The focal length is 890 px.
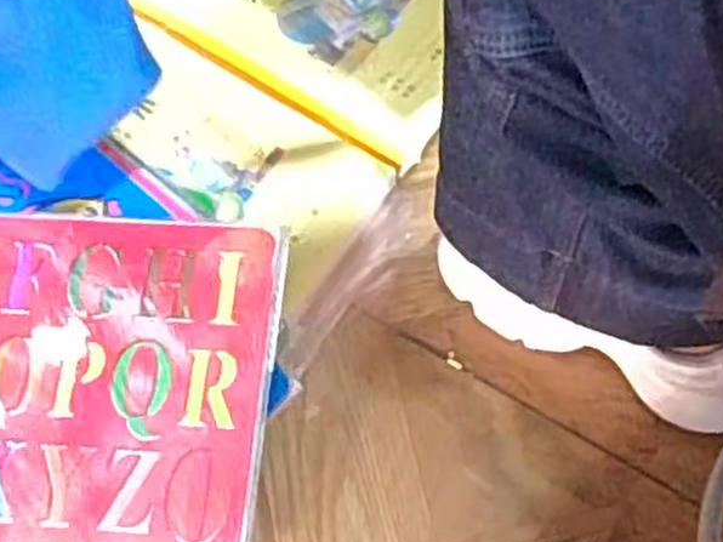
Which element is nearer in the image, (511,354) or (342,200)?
(342,200)

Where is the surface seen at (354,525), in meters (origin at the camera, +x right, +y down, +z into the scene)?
(-0.005, 0.190, 0.642)

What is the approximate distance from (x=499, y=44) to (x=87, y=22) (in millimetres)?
165

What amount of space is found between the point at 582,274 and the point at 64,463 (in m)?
0.341

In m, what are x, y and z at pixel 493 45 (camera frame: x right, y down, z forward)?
(0.057, -0.095, 0.389)

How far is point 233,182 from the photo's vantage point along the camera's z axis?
621mm

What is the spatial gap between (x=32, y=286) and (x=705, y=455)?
19.38 inches

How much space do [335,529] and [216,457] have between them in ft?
1.045

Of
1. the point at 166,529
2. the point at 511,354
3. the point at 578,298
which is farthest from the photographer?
the point at 511,354

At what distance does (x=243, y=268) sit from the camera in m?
0.375

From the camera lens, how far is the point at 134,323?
372 mm

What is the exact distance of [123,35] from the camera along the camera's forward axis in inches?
13.31

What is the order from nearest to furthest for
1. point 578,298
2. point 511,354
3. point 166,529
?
point 166,529 < point 578,298 < point 511,354

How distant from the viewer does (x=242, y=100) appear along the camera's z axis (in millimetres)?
648

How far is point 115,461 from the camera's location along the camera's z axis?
0.351 m

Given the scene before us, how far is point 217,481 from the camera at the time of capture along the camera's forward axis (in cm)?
34.6

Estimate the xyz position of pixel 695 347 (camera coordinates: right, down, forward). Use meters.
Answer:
(0.222, 0.051, 0.575)

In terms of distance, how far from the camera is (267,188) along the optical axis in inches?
24.32

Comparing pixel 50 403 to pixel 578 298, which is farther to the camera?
pixel 578 298

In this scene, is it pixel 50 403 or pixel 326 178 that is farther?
pixel 326 178

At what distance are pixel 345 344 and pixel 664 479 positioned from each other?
0.860 feet

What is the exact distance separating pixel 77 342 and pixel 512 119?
0.222 meters

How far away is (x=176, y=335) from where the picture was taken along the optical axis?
367 millimetres
